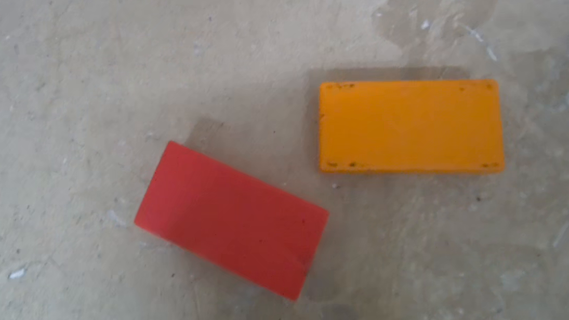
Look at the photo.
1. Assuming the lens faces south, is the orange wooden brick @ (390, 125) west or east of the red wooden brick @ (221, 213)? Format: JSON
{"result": "west"}
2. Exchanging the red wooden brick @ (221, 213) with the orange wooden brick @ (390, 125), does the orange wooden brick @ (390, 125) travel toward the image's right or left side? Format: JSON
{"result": "left"}
